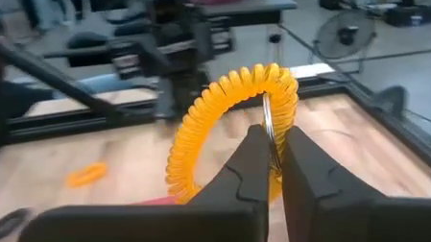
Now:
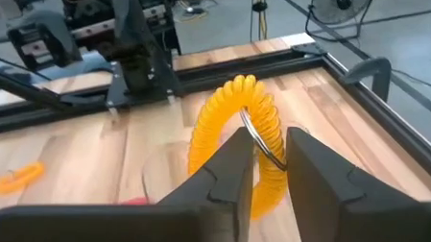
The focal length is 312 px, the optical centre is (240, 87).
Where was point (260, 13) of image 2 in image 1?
[276, 45]
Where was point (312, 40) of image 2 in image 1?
[333, 70]
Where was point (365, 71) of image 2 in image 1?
[387, 98]
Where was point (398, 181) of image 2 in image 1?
[423, 188]
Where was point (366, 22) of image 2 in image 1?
[367, 58]
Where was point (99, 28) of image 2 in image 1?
[177, 47]
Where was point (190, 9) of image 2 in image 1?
hidden
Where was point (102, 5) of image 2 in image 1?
[180, 29]
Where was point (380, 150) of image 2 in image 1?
[404, 163]
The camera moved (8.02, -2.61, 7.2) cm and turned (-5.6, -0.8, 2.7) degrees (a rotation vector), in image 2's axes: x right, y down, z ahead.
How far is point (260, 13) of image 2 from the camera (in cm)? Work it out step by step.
Same point in image 1: (276, 45)
Lens distortion: small
Without the rotation = (276, 45) rotated by (5.6, 0.8, -2.7) degrees = (278, 12)
Parallax in x = 278 − 260 = 18 px
Pixels from centre = 278 − 240 = 38 px
Depth = (focal length × move right − pixels from centre × move ahead) ÷ parallax = (312 × 8.02 − 38 × 7.2) ÷ 18 = (2502.24 − 273.6) ÷ 18 = 2228.64 ÷ 18 = 123.8 cm
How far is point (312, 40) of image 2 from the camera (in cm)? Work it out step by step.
Same point in image 1: (333, 70)
Lens distortion: small
Without the rotation = (333, 70) rotated by (5.6, 0.8, -2.7) degrees = (337, 34)
Parallax in x = 337 − 312 = 25 px
Pixels from centre = 337 − 240 = 97 px
Depth = (focal length × move right − pixels from centre × move ahead) ÷ parallax = (312 × 8.02 − 97 × 7.2) ÷ 25 = (2502.24 − 698.4) ÷ 25 = 1803.84 ÷ 25 = 72.2 cm
